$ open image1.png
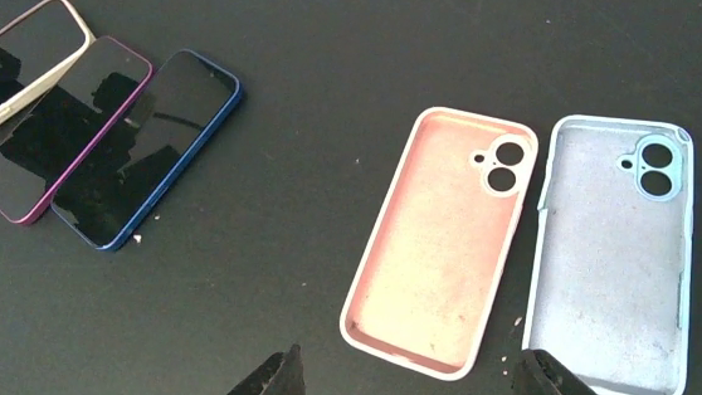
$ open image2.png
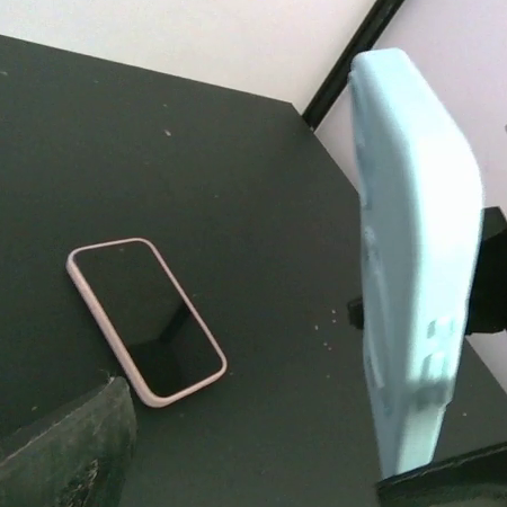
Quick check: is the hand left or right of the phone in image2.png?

right

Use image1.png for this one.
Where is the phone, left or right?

left

